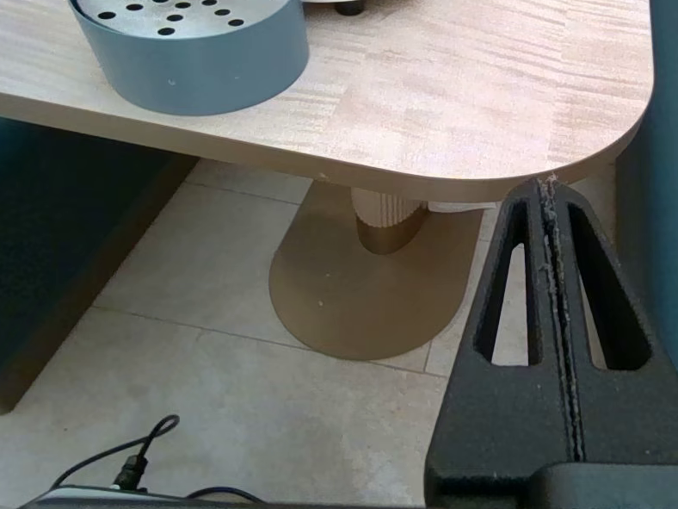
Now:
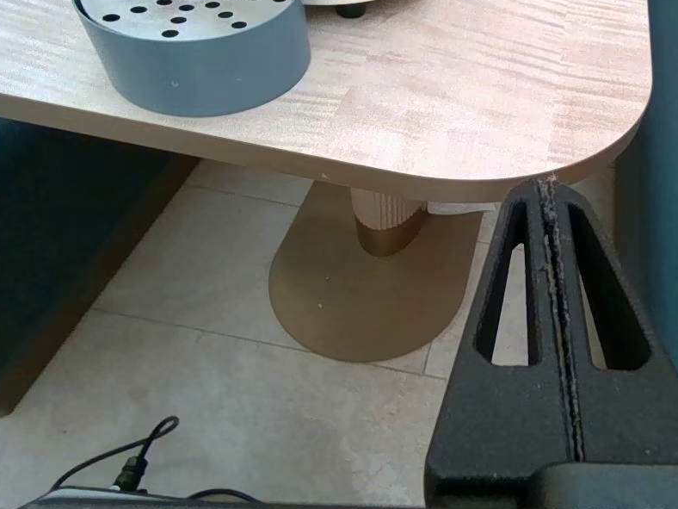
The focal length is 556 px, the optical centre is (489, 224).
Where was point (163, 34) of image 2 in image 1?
[159, 31]
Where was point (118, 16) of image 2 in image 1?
[114, 14]
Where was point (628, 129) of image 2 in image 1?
[629, 128]
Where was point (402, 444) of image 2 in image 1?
[402, 443]
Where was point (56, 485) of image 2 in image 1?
[56, 483]
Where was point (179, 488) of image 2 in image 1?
[180, 486]
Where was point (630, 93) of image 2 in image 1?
[631, 91]
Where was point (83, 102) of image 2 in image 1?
[79, 101]
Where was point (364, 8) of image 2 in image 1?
[363, 5]
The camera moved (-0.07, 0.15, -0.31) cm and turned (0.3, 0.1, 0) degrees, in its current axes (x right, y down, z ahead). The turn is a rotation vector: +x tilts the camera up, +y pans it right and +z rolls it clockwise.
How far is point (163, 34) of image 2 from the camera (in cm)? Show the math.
Match in image 1: (159, 31)
Lens distortion: small
Corrected for the turn = (159, 31) rotated by (-0.3, -0.1, 0) degrees = (158, 34)
Parallax in x = 158 - 163 = -5 px, too small to triangulate
Depth ≈ 29.2 cm
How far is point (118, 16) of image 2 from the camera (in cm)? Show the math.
Match in image 1: (114, 14)
Lens distortion: small
Corrected for the turn = (114, 14) rotated by (-0.3, -0.1, 0) degrees = (113, 17)
Parallax in x = 113 - 118 = -5 px, too small to triangulate
Depth ≈ 29.7 cm
